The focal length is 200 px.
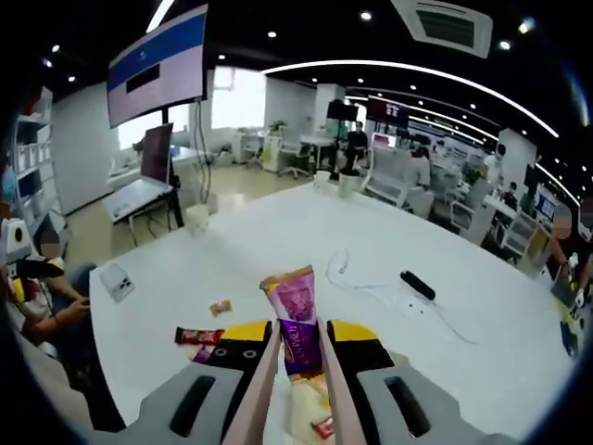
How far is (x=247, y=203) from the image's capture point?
0.77 m

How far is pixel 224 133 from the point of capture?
14.104ft

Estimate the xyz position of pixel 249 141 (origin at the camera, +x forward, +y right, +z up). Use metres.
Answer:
(4.129, -1.160, 2.042)

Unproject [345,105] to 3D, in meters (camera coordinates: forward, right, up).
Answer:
(3.159, 0.872, 2.388)

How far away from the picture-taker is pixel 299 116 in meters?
5.58

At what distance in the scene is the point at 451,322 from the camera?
329 millimetres

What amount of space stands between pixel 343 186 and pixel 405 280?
0.52 metres

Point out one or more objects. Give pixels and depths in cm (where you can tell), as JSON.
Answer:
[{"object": "container", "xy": [306, 417]}, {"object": "upright purple snack packet", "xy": [295, 320], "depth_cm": 10.8}]

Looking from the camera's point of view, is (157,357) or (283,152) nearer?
(157,357)

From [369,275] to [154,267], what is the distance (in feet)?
1.87

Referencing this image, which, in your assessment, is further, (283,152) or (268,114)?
(268,114)

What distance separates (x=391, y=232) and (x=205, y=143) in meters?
4.78

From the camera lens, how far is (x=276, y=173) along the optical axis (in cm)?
386.6

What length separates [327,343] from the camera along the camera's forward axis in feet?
0.27

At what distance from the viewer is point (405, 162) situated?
1.59 m

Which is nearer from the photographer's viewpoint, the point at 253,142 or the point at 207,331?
the point at 207,331

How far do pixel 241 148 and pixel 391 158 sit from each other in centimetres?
355.4

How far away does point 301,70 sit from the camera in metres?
4.41
